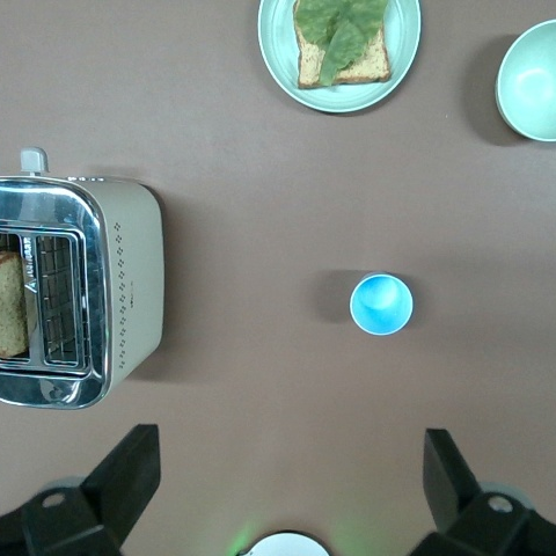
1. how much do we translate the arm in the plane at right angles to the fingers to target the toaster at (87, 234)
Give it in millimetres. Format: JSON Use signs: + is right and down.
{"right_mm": -228, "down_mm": -86}
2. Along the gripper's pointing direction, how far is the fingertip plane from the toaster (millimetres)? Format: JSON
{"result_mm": 298}
